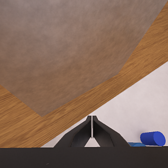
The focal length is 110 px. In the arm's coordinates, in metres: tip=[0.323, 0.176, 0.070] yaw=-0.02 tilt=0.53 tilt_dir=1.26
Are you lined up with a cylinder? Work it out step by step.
Cylinder: pixel (153, 138)
Where the gripper would land: (82, 131)
Offset right in the picture ≈ 0.150 m
Offset up in the picture ≈ -0.018 m
Picture right, in the arm's axes = (cos(yaw), sin(yaw)) = (cos(-0.02), sin(-0.02)) = (1.000, -0.020)
Picture up, in the arm's axes = (-sin(yaw), cos(yaw)) = (0.020, 1.000)
Move = offset right × picture right + offset up × picture up = 0.150 × (1.000, -0.020) + (-0.018) × (0.020, 1.000) = (0.150, -0.021) m
Target = tip + move = (0.323, 0.176) + (0.150, -0.021) = (0.473, 0.155) m
Distance to move = √(0.150² + (-0.021)²) = 0.151 m
Lined up (within 0.02 m)? 0.151 ≥ 0.02, so no
